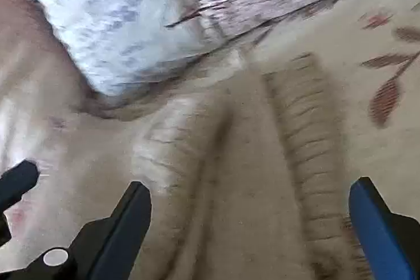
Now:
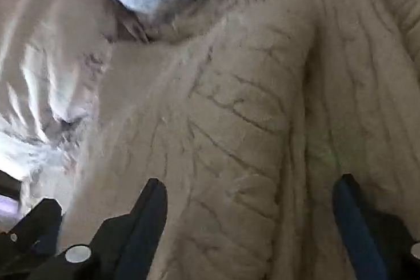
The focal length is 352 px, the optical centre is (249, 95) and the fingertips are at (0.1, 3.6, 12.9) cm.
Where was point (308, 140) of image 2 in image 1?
[215, 171]
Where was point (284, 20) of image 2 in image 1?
[210, 102]
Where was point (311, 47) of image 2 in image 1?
[224, 121]
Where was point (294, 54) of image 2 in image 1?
[213, 121]
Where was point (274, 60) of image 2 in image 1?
[201, 122]
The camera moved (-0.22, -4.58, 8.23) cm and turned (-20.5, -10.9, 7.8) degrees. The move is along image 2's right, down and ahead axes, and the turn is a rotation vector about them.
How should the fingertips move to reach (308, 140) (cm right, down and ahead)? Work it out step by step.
Same point in image 1: (215, 171)
Lens distortion: small
Without the rotation = (215, 171) rotated by (20.5, 10.9, -7.8) degrees = (285, 43)
Disparity in y = 43 - 140 = -97 px
Pixels from centre = 43 - 95 = -52 px
Depth = (focal length * move down - pixels from centre * move ahead) / disparity = (352 * (-4.58) - (-52) * 8.23) / (-97) = (-1612.16 - (-427.96)) / (-97) = -1184.2 / (-97) = 12.2 cm
Right of the camera = (x - centre x) * depth / focal length = (308 - 249) * 12.2 / 352 = 2.0 cm
Down from the camera = (y - centre y) * depth / focal length = (140 - 95) * 12.2 / 352 = 1.6 cm
From the fingertips = (right, down, depth) - fingertips = (2.0, 1.6, 12.2) - (0.1, 3.6, 12.9) = (1.9, -2.0, -0.7) cm
Between the fingers? no
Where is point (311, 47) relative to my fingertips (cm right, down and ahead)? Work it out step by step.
Same point in image 1: (224, 121)
Lens distortion: small
Without the rotation = (224, 121) rotated by (20.5, 10.9, -7.8) degrees = (287, -9)
Disparity in y = -9 - 47 = -56 px
Pixels from centre = -9 - 95 = -104 px
Depth = (focal length * move down - pixels from centre * move ahead) / disparity = (352 * (-4.58) - (-104) * 8.23) / (-56) = (-1612.16 - (-855.92)) / (-56) = -756.24 / (-56) = 13.5 cm
Right of the camera = (x - centre x) * depth / focal length = (311 - 249) * 13.5 / 352 = 2.4 cm
Down from the camera = (y - centre y) * depth / focal length = (47 - 95) * 13.5 / 352 = -1.8 cm
From the fingertips = (right, down, depth) - fingertips = (2.4, -1.8, 13.5) - (0.1, 3.6, 12.9) = (2.3, -5.4, 0.6) cm
Between the fingers? no
